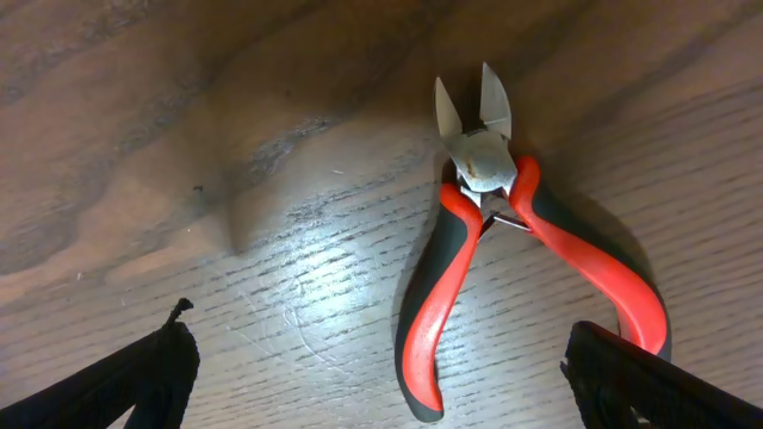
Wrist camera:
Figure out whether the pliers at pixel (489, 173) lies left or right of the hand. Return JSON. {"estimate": "right"}
